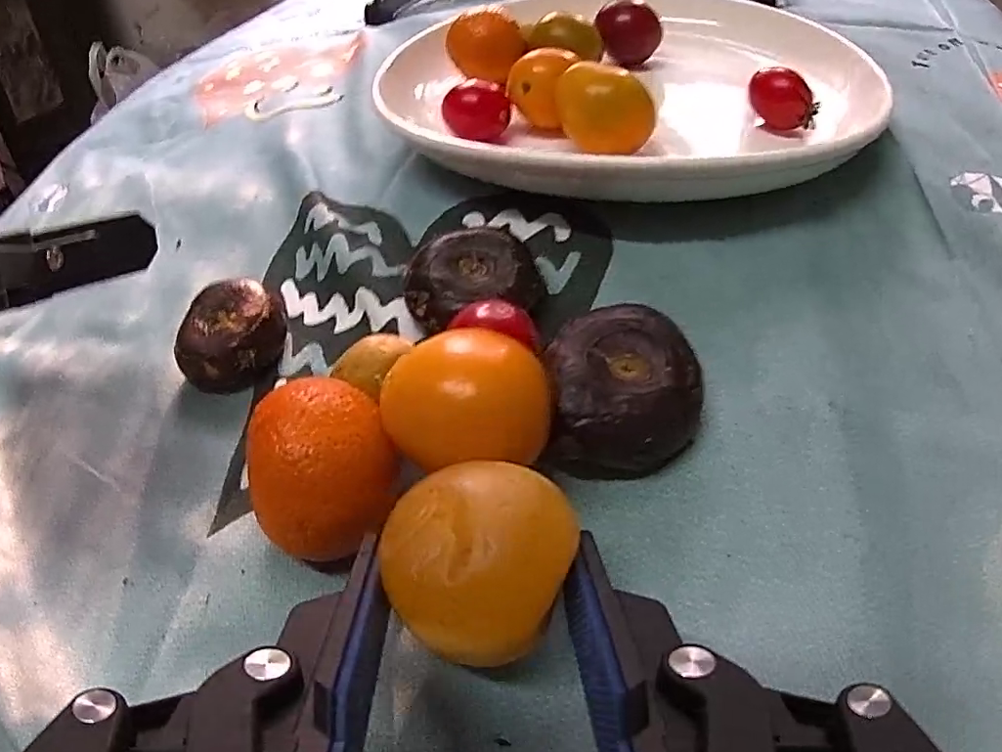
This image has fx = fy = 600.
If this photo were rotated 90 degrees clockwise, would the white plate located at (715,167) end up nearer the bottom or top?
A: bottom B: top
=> A
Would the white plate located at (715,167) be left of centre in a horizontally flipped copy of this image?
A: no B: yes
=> B
